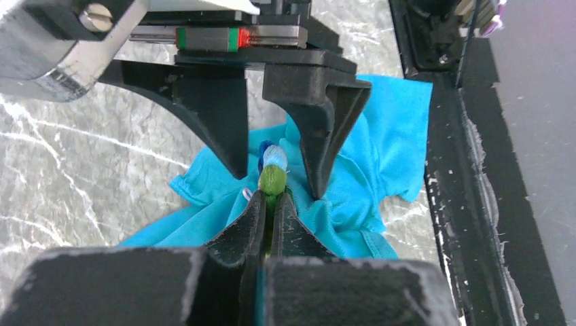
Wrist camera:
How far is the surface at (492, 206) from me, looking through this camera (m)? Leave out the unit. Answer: 0.324
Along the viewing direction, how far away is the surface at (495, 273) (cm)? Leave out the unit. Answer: 30.6
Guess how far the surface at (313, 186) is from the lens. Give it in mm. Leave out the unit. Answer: 183
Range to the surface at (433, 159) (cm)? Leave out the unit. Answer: 33.5
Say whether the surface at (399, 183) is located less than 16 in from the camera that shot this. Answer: Yes.
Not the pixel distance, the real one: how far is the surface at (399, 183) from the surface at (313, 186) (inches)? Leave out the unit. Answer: 5.9
